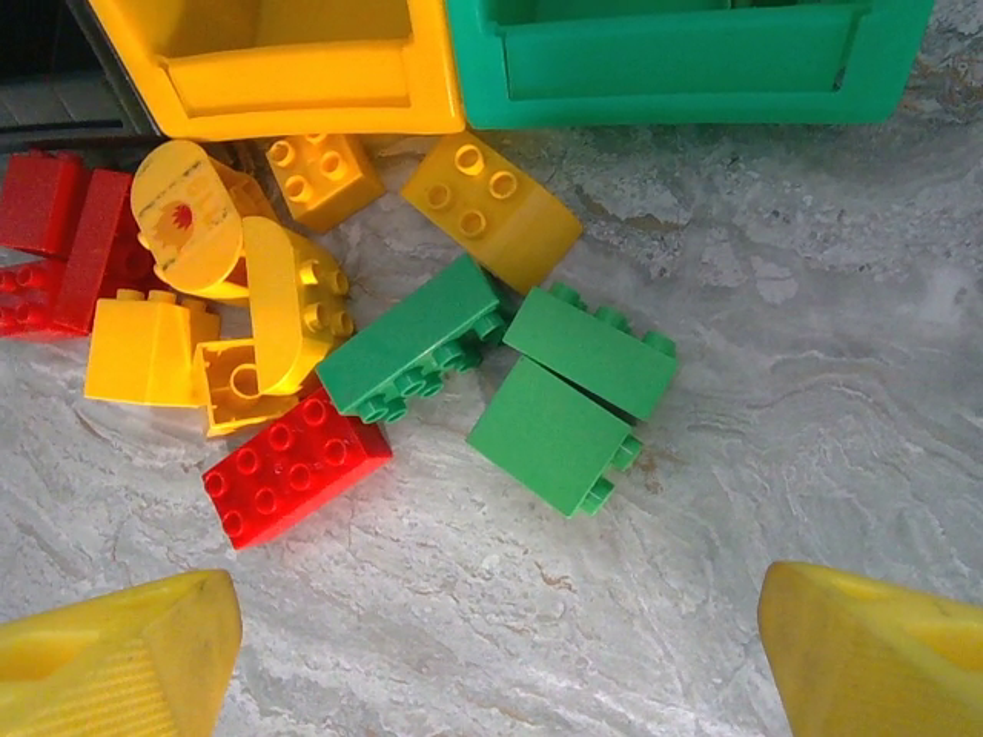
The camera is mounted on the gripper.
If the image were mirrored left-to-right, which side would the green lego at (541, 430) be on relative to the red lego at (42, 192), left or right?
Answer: left
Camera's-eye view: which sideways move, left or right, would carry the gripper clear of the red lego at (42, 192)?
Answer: right
